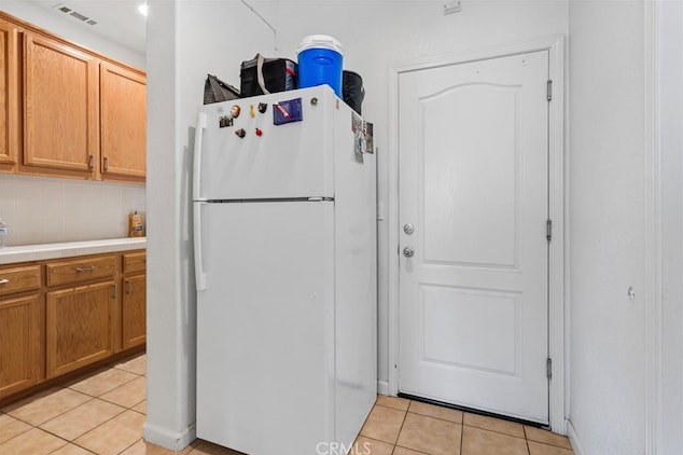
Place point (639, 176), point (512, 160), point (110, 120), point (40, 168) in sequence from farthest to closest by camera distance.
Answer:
point (110, 120)
point (40, 168)
point (512, 160)
point (639, 176)

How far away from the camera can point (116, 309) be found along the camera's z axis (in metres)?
2.56

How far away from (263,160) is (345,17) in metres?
1.39

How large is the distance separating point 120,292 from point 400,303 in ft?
7.13

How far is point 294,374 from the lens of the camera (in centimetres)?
146

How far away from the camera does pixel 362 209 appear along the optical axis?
1.85 metres

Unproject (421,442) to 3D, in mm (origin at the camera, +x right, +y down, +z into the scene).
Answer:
(415, 1112, 1696)

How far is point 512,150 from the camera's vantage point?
1846 mm

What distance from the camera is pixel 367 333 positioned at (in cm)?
193

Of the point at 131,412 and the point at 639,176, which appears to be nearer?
the point at 639,176

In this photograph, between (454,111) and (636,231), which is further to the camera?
(454,111)

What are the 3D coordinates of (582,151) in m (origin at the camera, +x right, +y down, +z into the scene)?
(1.14, -0.36, 1.56)

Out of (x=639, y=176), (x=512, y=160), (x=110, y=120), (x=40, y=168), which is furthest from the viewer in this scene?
(x=110, y=120)

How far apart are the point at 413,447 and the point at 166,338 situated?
53.9 inches

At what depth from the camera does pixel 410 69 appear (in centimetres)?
205

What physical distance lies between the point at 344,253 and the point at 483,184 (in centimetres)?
95

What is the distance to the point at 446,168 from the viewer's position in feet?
6.52

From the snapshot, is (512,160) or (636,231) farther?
(512,160)

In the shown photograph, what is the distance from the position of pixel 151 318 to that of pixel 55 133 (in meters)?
1.77

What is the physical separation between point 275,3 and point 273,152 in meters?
1.61

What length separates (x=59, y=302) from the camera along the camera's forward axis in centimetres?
222

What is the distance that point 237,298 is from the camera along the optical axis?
5.14 feet

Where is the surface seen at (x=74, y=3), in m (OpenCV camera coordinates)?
(-2.01, -1.68, 2.48)
